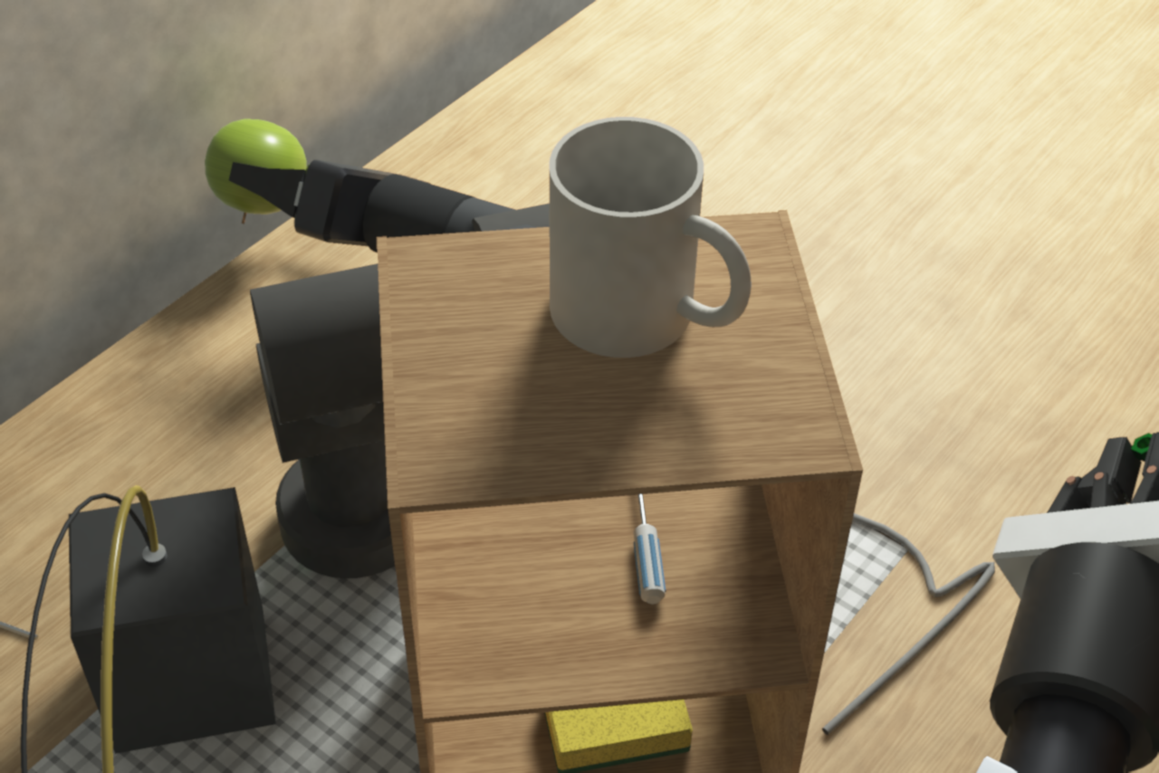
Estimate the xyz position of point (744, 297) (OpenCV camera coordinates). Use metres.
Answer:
(0.079, -0.043, 0.793)

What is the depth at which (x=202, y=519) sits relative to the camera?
3.485 ft

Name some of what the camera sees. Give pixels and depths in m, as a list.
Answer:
- screwdriver (648, 559): 0.964 m

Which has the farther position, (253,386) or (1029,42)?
(1029,42)

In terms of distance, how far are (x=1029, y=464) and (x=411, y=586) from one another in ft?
1.98

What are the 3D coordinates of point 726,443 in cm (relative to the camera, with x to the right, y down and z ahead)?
(7.1, 2.8, 79.8)

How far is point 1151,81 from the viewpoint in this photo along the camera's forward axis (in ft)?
5.31

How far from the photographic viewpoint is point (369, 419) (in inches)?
43.45

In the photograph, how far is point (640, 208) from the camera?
2.806 ft

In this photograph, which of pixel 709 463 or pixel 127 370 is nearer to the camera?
pixel 709 463

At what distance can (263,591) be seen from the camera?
1196 millimetres

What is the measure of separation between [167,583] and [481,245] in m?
0.31

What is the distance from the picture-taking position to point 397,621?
3.871ft

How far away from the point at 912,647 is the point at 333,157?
0.74m

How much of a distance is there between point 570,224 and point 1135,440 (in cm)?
30.6

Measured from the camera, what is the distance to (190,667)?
3.450 feet

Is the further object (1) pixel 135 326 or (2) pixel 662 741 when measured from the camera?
(1) pixel 135 326

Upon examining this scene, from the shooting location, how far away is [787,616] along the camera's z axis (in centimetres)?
95.5
